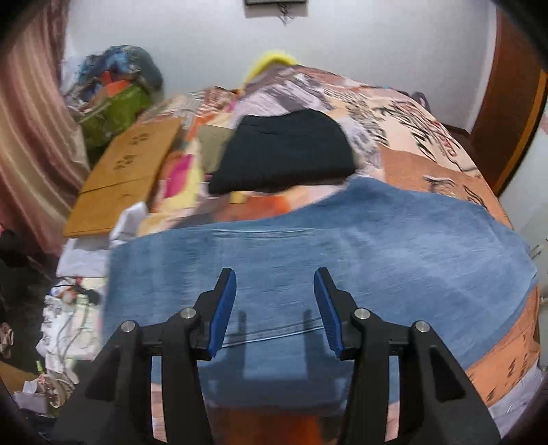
Q: When you look at this photo, can you tell me which of the two, the wooden board at (127,178) or the jeans at (343,260), is positioned farther away from the camera that took it?
A: The wooden board
Q: When you look at this photo, can you tell me which of the two, the folded black garment at (284,151) or pixel (435,223), is positioned farther away from the camera that took it?
A: The folded black garment at (284,151)
Q: When you look at this photo, can you tell me which of the two, pixel (445,189) or pixel (224,119), is positioned farther away from the camera that took it?
A: Pixel (224,119)
Q: When you look at this photo, can you tell me which of the two, the bed at (428,164) or pixel (259,330), is positioned farther away from the camera that took it?
A: The bed at (428,164)
Q: When you look at this photo, can you tell me which of the two, pixel (137,354) or pixel (177,187), is positioned farther away from the camera that took it?
A: Pixel (177,187)
